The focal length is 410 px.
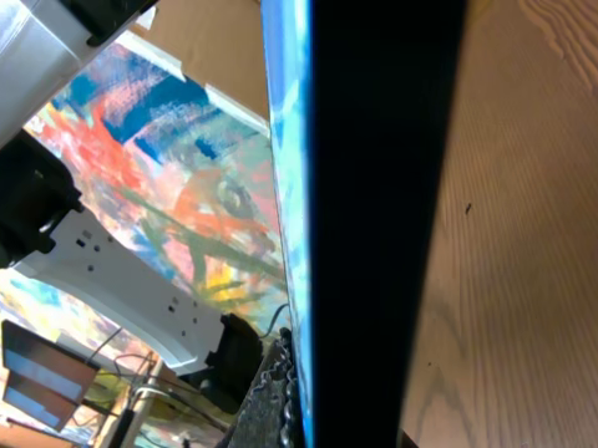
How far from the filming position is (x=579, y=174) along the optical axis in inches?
13.07

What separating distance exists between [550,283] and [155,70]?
33.14 inches

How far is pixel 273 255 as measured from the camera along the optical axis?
1230mm

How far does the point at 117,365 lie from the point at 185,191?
3.550 feet

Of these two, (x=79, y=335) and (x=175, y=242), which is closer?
(x=175, y=242)

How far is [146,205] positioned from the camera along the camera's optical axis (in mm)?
1165

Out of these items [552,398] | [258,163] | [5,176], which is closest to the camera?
[552,398]

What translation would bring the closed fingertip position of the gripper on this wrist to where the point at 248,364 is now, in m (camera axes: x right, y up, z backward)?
(-0.053, -0.114, -0.333)

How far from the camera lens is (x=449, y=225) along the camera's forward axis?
45.2cm

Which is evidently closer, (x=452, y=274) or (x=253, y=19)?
(x=452, y=274)

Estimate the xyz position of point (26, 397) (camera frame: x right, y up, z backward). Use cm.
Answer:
(-146.1, -93.2, -214.4)

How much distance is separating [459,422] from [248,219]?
34.91 inches

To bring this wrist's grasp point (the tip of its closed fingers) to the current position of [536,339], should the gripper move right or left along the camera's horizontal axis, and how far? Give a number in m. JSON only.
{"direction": "right", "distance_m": 0.173}

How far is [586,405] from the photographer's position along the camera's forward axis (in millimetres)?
243

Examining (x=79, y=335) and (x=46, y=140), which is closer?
(x=46, y=140)

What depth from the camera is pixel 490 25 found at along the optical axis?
0.615m

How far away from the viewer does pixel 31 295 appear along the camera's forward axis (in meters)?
1.680

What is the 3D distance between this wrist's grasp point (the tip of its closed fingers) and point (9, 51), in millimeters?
219

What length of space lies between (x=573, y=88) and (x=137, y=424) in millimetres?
1584

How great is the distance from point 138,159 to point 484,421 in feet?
3.235

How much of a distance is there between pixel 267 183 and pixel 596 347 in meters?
0.851

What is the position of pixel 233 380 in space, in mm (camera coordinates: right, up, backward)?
(-67, -160, -414)

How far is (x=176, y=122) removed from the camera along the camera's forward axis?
0.954m

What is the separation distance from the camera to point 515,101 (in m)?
0.460

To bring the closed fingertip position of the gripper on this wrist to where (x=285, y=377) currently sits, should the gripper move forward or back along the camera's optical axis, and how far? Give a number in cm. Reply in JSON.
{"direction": "back", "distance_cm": 1.8}

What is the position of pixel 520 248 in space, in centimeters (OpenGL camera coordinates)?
(19.1, -2.1, -34.8)

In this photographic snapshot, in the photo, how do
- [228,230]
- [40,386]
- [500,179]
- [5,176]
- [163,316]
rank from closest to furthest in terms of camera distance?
[5,176] < [163,316] < [500,179] < [228,230] < [40,386]
